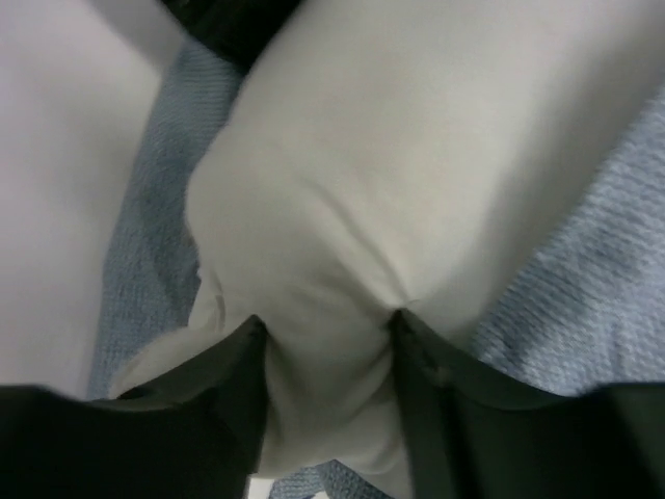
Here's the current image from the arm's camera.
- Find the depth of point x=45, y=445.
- About 3.6 centimeters.
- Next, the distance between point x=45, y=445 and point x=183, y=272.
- About 18.0 centimeters.
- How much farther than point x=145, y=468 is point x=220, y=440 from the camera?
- About 2.3 centimeters.
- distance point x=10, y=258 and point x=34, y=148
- About 5.6 centimeters.
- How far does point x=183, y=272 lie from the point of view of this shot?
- About 20.8 centimeters.
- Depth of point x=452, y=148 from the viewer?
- About 15.1 centimeters.
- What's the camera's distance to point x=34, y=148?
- About 20.0 centimeters.
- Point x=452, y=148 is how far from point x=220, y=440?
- About 12.3 centimeters.
